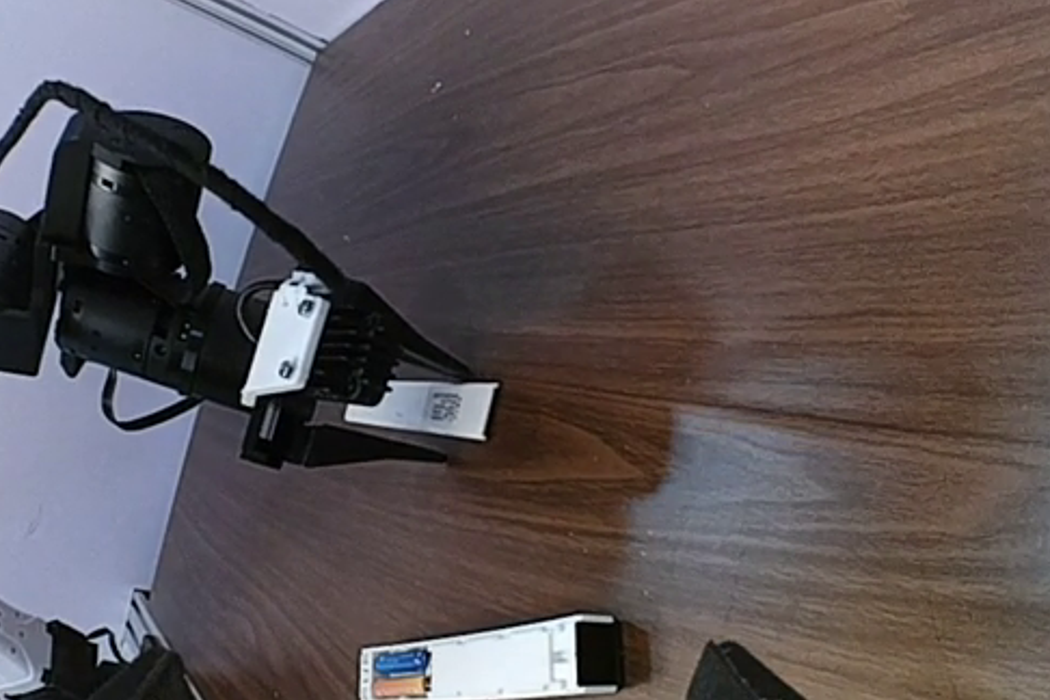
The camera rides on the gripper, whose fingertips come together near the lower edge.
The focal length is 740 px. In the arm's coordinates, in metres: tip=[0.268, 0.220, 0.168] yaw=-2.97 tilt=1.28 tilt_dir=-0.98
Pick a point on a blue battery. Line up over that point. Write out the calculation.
Blue battery: at (411, 662)
Where the gripper would land: (878, 679)
Gap right in the image ≈ -0.200 m
Gap up in the image ≈ 0.043 m
Image right, in the arm's axes = (cos(yaw), sin(yaw)) = (cos(-2.97), sin(-2.97)) = (-0.985, -0.171)
Image up, in the arm's axes = (-sin(yaw), cos(yaw)) = (0.171, -0.985)
Move = gap right × image right + gap up × image up = -0.200 × (-0.985, -0.171) + 0.043 × (0.171, -0.985) = (0.204, -0.008) m
Target = tip + move = (0.268, 0.220) + (0.204, -0.008) = (0.472, 0.212) m
Distance to move = √(0.204² + (-0.008)²) = 0.204 m
Lined up before the move (within 0.02 m)? 0.204 ≥ 0.02, so no
